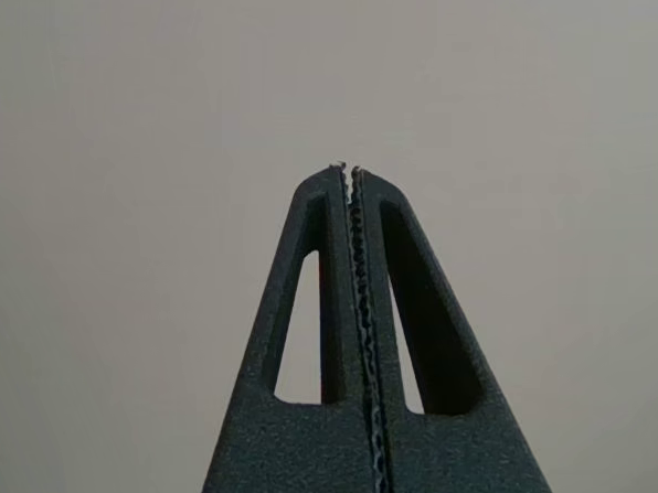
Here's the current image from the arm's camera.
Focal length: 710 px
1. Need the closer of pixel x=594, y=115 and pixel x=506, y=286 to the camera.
pixel x=594, y=115
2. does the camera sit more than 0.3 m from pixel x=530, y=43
yes
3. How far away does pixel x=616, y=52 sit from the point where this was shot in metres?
approx. 0.456 m
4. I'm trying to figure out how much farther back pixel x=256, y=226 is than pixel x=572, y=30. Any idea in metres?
approx. 0.093 m
